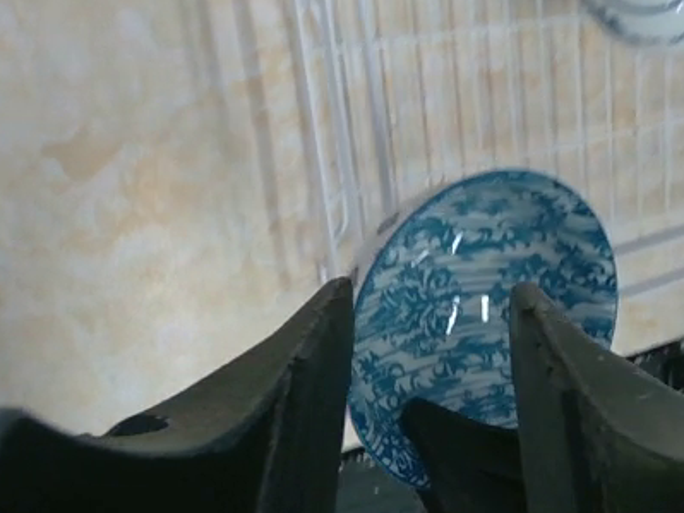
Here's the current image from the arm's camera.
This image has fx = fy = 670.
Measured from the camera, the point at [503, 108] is forty-seven centimetres away.
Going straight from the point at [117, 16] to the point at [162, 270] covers fifteen centimetres.
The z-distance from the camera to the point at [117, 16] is thirty-eight centimetres.
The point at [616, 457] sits six centimetres from the camera.
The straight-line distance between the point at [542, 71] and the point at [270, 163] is twenty-one centimetres.
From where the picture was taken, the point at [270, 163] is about forty-three centimetres away.
